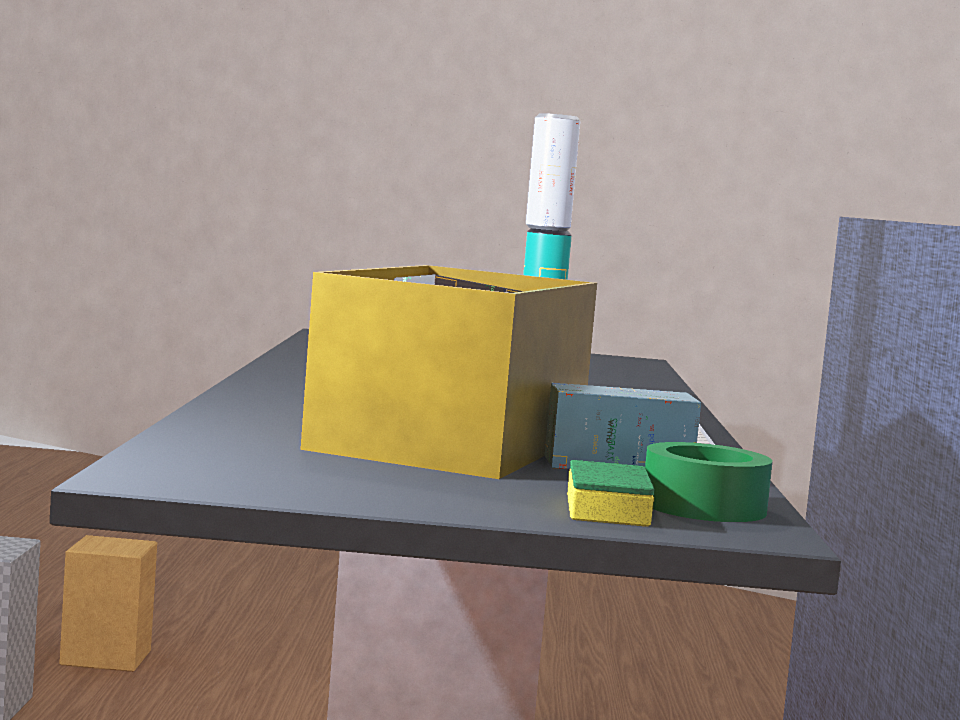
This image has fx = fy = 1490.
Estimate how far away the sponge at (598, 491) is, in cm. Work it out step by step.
True span ≈ 6.9 cm
Endpoints: (568, 489), (652, 497)
Apparent span = √((652 - 568)² + (497 - 489)²) = 84 px
Distance from the camera = focal length × true span / apparent span = 1490 × 6.9 / 84 = 122.4 cm
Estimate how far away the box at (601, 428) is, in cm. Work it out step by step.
True span ≈ 14.5 cm
Endpoints: (547, 425), (697, 436)
Apparent span = √((697 - 547)² + (436 - 425)²) = 150 px
Distance from the camera = focal length × true span / apparent span = 1490 × 14.5 / 150 = 144.0 cm
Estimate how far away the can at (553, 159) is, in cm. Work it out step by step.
True span ≈ 13.4 cm
Endpoints: (547, 229), (558, 114)
Apparent span = √((558 - 547)² + (229 - 114)²) = 116 px
Distance from the camera = focal length × true span / apparent span = 1490 × 13.4 / 116 = 172.1 cm
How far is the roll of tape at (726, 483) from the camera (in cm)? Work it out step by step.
True span ≈ 10.3 cm
Endpoints: (649, 475), (769, 488)
Apparent span = √((769 - 649)² + (488 - 475)²) = 121 px
Distance from the camera = focal length × true span / apparent span = 1490 × 10.3 / 121 = 126.8 cm
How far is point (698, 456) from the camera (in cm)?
134.1
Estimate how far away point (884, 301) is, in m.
2.142
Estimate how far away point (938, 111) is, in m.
4.337
